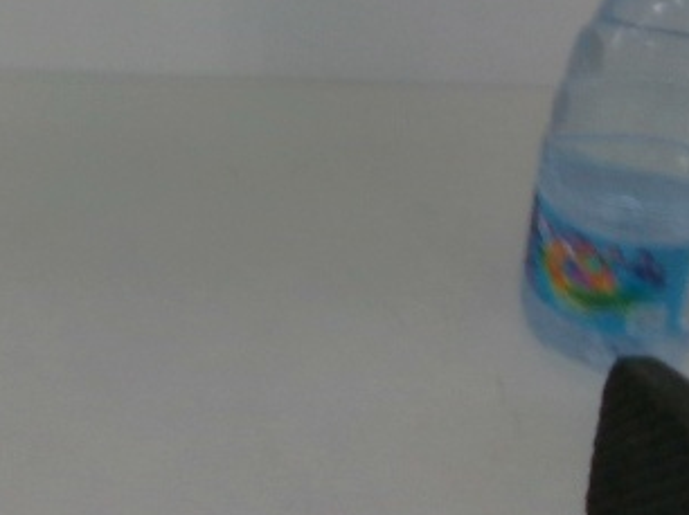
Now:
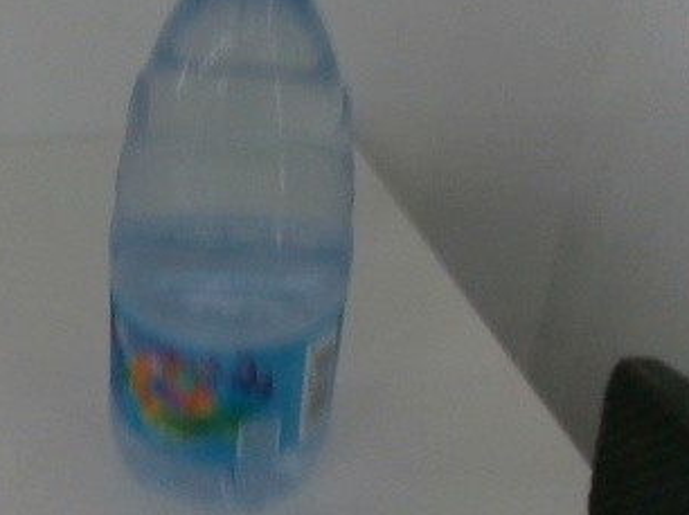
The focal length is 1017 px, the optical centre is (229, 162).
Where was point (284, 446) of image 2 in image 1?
[669, 327]
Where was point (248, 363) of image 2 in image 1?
[646, 256]
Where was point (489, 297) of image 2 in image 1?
out of view
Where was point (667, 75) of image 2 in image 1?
out of view
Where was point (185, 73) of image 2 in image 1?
[626, 29]
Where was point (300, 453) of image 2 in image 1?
[681, 336]
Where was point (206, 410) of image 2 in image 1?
[607, 287]
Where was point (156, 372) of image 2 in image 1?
[569, 253]
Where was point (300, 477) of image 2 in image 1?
[675, 361]
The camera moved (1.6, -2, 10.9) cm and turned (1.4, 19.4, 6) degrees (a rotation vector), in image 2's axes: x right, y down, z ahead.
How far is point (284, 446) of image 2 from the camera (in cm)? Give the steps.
Same point in image 1: (669, 327)
Lens distortion: small
Without the rotation = (669, 327) rotated by (-1.4, -19.4, -6) degrees = (316, 312)
Parallax in y = 312 − 446 = -134 px
Pixels from centre = 312 − 162 = 150 px
Depth = (focal length × move down − pixels from centre × move ahead) ÷ parallax = (1017 × (-2) − 150 × 10.9) ÷ (-134) = (-2034 − 1635) ÷ (-134) = -3669 ÷ (-134) = 27.4 cm
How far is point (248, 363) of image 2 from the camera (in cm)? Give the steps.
Same point in image 1: (646, 256)
Lens distortion: small
Without the rotation = (646, 256) rotated by (-1.4, -19.4, -6) degrees = (289, 250)
Parallax in y = 250 − 363 = -113 px
Pixels from centre = 250 − 162 = 88 px
Depth = (focal length × move down − pixels from centre × move ahead) ÷ parallax = (1017 × (-2) − 88 × 10.9) ÷ (-113) = (-2034 − 959.2) ÷ (-113) = -2993.2 ÷ (-113) = 26.5 cm
